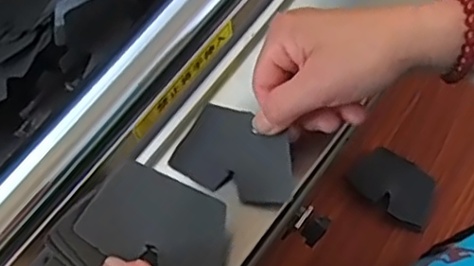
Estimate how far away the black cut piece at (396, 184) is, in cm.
60.4
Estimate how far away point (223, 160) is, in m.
0.402
